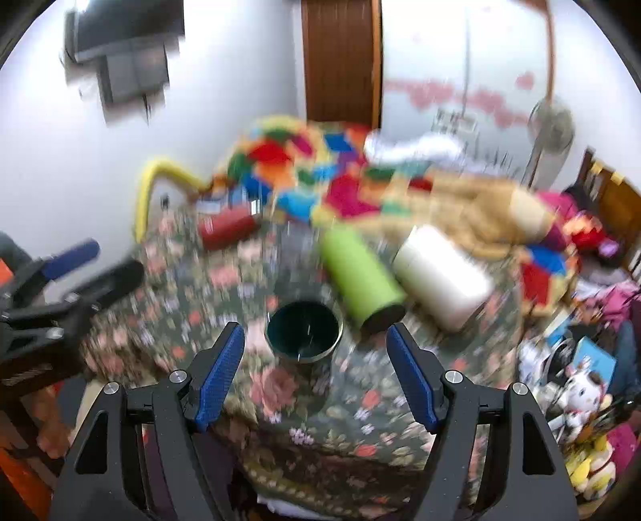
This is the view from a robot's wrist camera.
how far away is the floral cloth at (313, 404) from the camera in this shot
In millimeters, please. around 249mm
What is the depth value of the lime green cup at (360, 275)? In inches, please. around 12.0in
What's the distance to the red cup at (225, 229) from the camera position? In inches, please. around 17.0in
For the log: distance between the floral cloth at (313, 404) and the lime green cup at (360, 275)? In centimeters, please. around 16.6cm
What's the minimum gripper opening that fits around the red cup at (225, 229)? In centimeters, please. around 6.6cm
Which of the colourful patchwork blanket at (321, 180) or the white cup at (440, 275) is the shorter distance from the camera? the white cup
